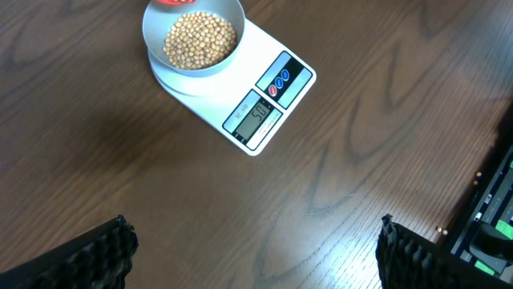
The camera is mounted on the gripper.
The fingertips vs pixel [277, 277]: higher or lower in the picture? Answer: Higher
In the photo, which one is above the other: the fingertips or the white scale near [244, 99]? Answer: The white scale near [244, 99]
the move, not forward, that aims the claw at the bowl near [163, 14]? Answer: Left: 11.9 cm / up: 7.5 cm
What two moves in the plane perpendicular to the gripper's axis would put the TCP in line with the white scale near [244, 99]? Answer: Left: 1.8 cm / down: 3.0 cm
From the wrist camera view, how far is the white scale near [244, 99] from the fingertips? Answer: About 27.6 cm
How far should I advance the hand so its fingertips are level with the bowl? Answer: About 29.0 cm
